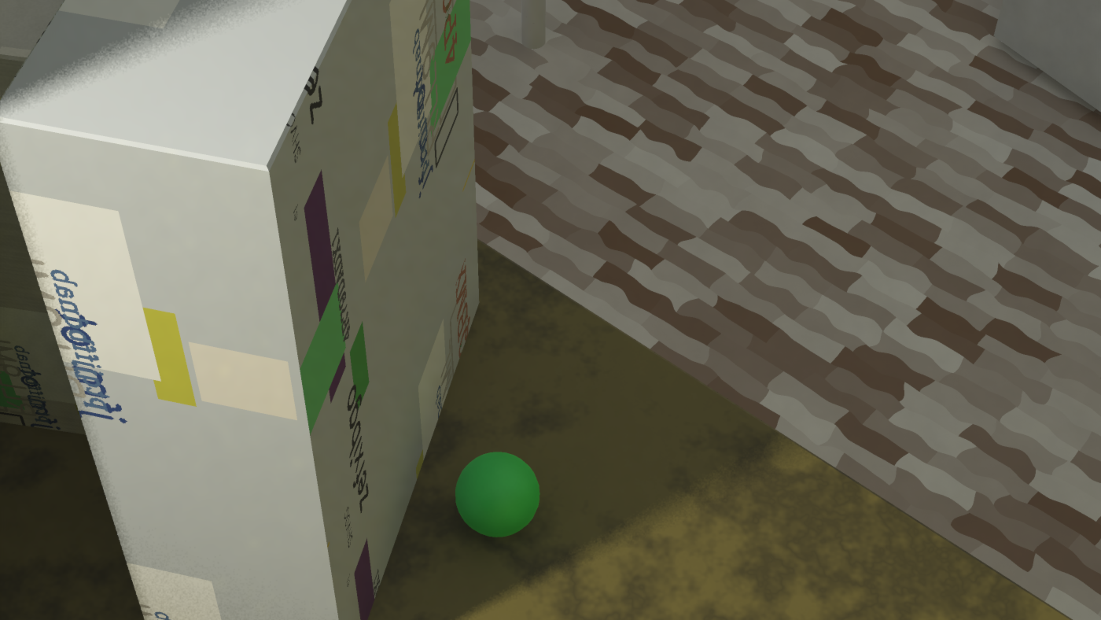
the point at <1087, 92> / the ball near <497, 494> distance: 1620 mm
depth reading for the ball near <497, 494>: 569 mm
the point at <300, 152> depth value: 404 mm
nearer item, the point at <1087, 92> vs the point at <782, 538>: the point at <782, 538>
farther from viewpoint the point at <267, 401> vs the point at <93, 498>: the point at <93, 498>
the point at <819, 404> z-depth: 1768 mm
